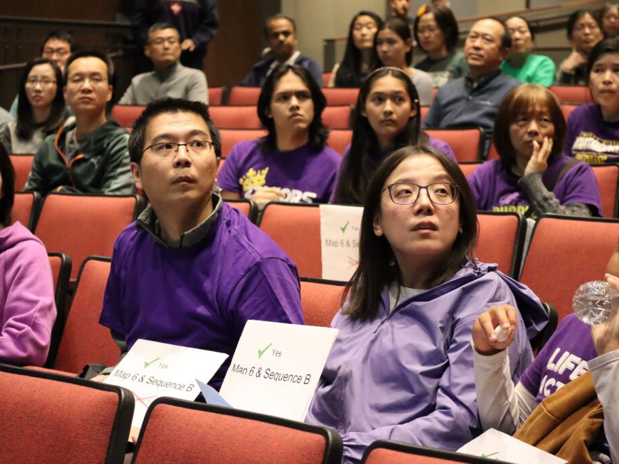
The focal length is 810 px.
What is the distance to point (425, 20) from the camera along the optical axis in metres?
5.31

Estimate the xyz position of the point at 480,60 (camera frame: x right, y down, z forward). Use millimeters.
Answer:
(913, -916, 4334)

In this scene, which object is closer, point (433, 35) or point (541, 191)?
point (541, 191)

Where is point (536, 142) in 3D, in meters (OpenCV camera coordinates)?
(0.77, -0.30, 2.76)

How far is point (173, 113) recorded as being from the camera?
6.65 feet

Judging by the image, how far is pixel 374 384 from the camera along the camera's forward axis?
1.61 m

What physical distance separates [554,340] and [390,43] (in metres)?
3.58

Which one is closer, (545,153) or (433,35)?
(545,153)

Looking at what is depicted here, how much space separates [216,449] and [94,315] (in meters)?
1.20

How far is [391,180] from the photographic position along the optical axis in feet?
5.83

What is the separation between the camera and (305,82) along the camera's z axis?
343cm

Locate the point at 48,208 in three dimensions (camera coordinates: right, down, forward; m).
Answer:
(-0.98, -0.09, 3.03)

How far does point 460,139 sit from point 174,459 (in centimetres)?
277

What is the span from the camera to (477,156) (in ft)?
12.1

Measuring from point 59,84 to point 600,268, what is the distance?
124 inches

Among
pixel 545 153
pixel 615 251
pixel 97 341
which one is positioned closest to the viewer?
pixel 615 251

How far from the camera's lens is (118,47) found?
7.25 meters

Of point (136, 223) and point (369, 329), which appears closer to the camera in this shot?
point (369, 329)

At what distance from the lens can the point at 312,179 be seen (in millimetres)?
3213

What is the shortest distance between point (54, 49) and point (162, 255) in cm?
415

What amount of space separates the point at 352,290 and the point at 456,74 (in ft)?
12.7

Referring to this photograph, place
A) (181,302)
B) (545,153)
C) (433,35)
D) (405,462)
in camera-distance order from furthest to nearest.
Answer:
1. (433,35)
2. (545,153)
3. (181,302)
4. (405,462)

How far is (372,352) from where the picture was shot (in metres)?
1.65
